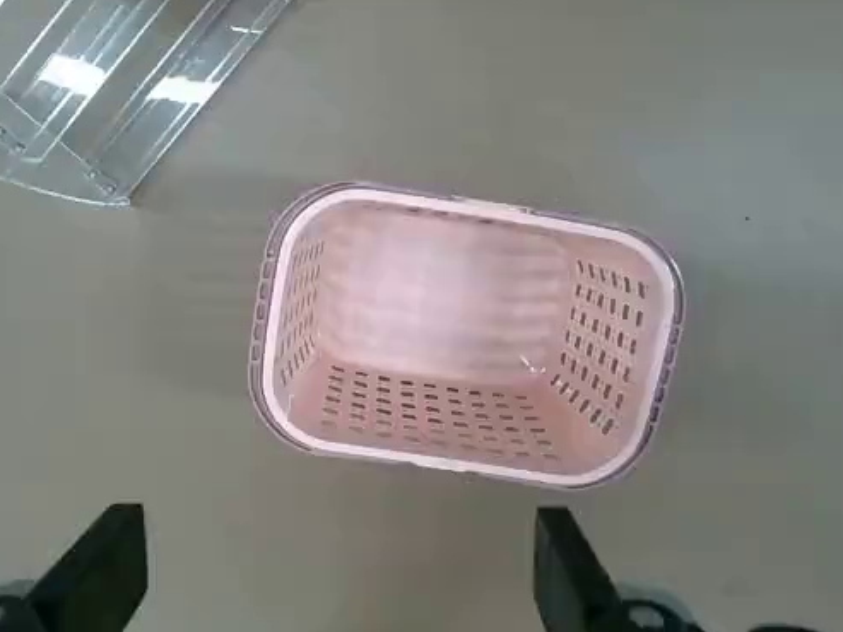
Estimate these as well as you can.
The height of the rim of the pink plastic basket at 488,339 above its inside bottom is 0.171 m.
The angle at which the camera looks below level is 77 deg.
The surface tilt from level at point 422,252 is 2 deg.
